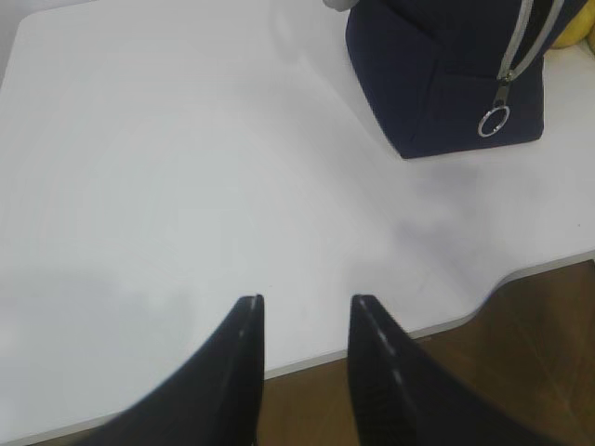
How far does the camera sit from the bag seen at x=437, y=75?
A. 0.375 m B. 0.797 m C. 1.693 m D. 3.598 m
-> A
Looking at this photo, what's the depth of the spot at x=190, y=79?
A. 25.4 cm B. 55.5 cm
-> B
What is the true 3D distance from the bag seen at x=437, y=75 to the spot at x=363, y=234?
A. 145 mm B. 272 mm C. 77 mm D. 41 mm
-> A
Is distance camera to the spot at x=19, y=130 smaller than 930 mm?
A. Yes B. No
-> A
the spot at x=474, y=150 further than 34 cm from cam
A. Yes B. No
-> A
